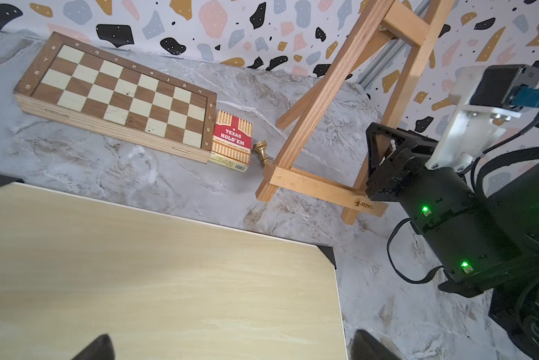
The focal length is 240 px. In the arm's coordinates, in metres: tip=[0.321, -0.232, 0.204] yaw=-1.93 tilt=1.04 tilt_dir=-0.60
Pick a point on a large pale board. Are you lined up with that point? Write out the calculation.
Large pale board: pixel (214, 304)
Where the gripper would land if lowered straight down: (167, 351)
Error right in the image ≈ 0.047 m
Error up in the image ≈ 0.045 m
Image right, in the arm's axes = (cos(yaw), sin(yaw)) = (cos(-1.93), sin(-1.93)) = (-0.352, -0.936)
Image up, in the arm's axes = (-sin(yaw), cos(yaw)) = (0.936, -0.352)
Move = error right × image right + error up × image up = 0.047 × (-0.352, -0.936) + 0.045 × (0.936, -0.352) = (0.026, -0.060) m
New position = tip + move = (0.321, -0.232) + (0.026, -0.060) = (0.347, -0.292) m
Distance to move = √(0.026² + (-0.060)²) = 0.065 m
Lined up (within 0.02 m)? 0.065 ≥ 0.02, so no
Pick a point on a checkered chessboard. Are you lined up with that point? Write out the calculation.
Checkered chessboard: pixel (87, 84)
Where the gripper would land if lowered straight down: (167, 351)
Error right in the image ≈ -0.147 m
Error up in the image ≈ 0.284 m
Image right, in the arm's axes = (cos(yaw), sin(yaw)) = (cos(-1.93), sin(-1.93)) = (-0.352, -0.936)
Image up, in the arm's axes = (-sin(yaw), cos(yaw)) = (0.936, -0.352)
Move = error right × image right + error up × image up = -0.147 × (-0.352, -0.936) + 0.284 × (0.936, -0.352) = (0.318, 0.038) m
New position = tip + move = (0.321, -0.232) + (0.318, 0.038) = (0.639, -0.194) m
Distance to move = √(0.318² + 0.038²) = 0.320 m
Lined up (within 0.02 m)? 0.320 ≥ 0.02, so no
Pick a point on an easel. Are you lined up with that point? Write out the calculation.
Easel: pixel (384, 12)
Where the gripper would land if lowered straight down: (167, 351)
Error right in the image ≈ 0.143 m
Error up in the image ≈ 0.276 m
Image right, in the arm's axes = (cos(yaw), sin(yaw)) = (cos(-1.93), sin(-1.93)) = (-0.352, -0.936)
Image up, in the arm's axes = (-sin(yaw), cos(yaw)) = (0.936, -0.352)
Move = error right × image right + error up × image up = 0.143 × (-0.352, -0.936) + 0.276 × (0.936, -0.352) = (0.208, -0.231) m
New position = tip + move = (0.321, -0.232) + (0.208, -0.231) = (0.529, -0.463) m
Distance to move = √(0.208² + (-0.231)²) = 0.311 m
Lined up (within 0.02 m)? 0.311 ≥ 0.02, so no
